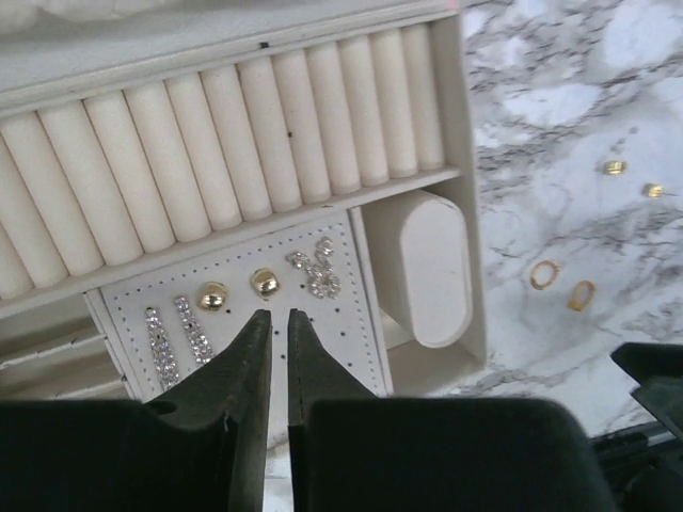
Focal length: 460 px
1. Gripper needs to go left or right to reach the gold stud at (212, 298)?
left
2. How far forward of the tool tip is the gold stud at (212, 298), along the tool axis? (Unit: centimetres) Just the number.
2.5
